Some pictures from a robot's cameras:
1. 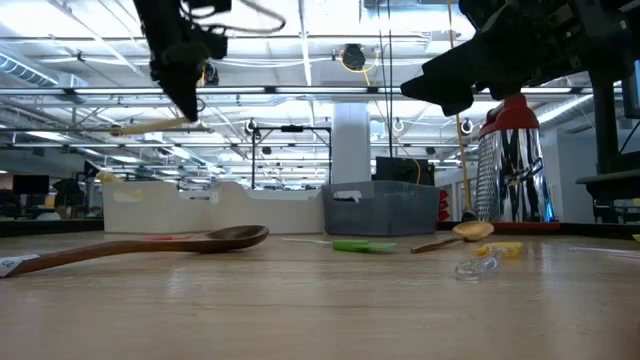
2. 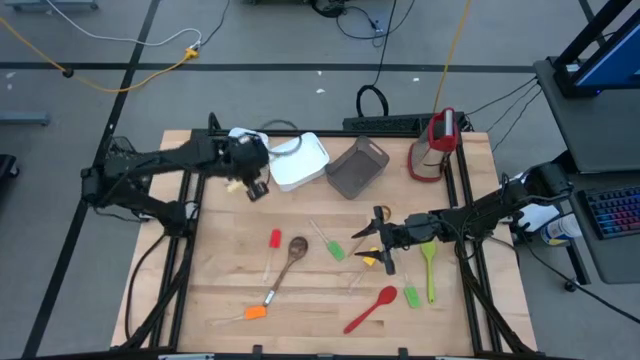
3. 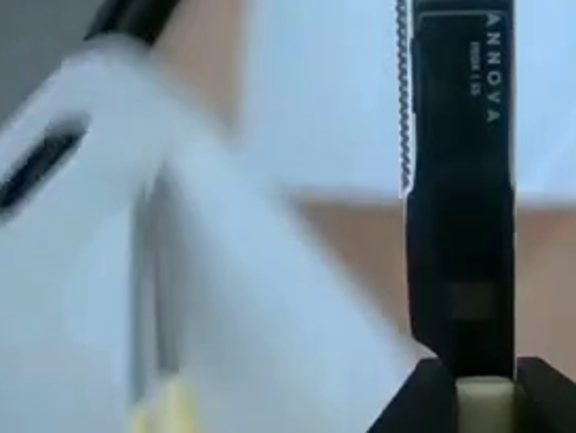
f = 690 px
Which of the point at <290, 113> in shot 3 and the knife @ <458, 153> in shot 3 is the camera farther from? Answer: The point at <290, 113> in shot 3 is further away.
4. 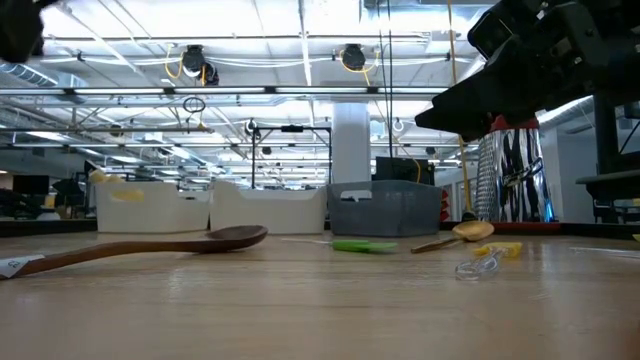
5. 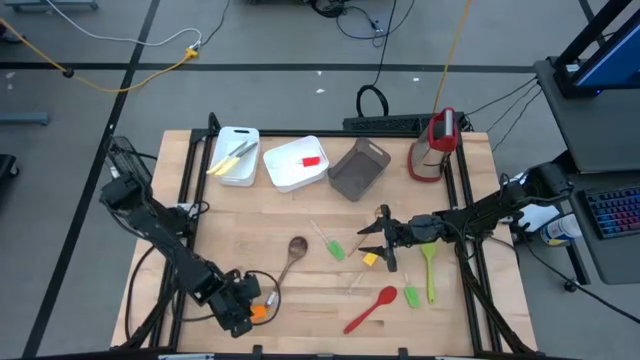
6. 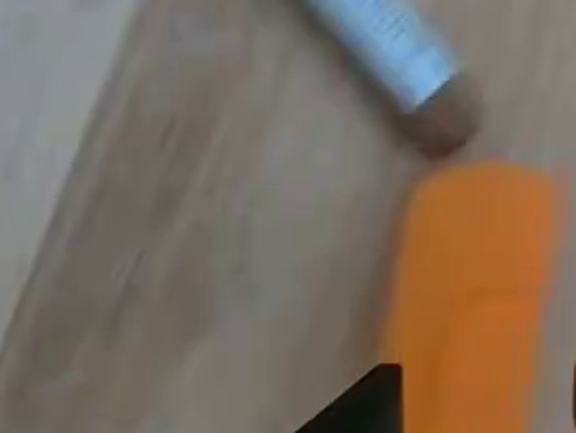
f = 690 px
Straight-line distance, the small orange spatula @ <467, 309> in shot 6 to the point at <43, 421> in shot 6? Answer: They're about 76 millimeters apart.
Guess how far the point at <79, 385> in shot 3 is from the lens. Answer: Looks like 270 millimeters.
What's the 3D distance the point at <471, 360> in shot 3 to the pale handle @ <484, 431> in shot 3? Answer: 11 millimeters
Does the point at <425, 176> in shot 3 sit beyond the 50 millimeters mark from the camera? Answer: Yes
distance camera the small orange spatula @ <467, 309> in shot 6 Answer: The small orange spatula @ <467, 309> in shot 6 sits about 123 millimeters away.
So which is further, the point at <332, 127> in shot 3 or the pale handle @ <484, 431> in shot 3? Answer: The point at <332, 127> in shot 3 is the farther one.
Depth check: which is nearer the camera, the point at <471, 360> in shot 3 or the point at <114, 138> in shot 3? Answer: That would be the point at <471, 360> in shot 3.
